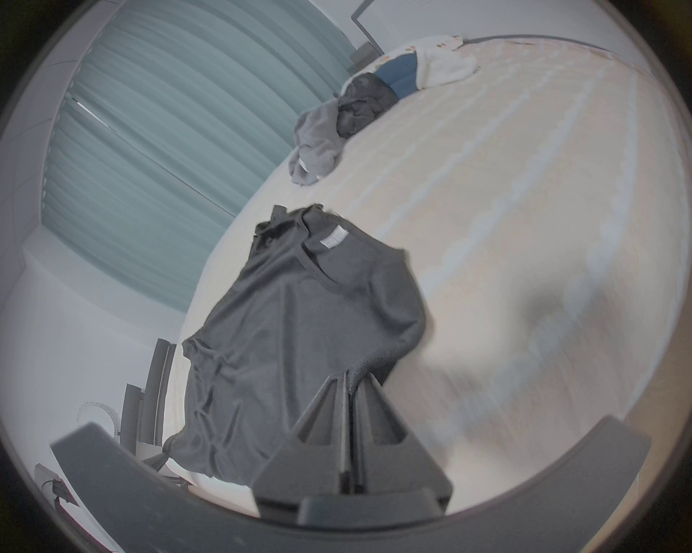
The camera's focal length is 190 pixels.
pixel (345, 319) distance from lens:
15 centimeters
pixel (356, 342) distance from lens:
14 centimeters
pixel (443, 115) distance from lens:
20 centimeters
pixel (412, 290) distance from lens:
13 centimeters
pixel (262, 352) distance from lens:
21 centimeters
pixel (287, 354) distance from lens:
18 centimeters
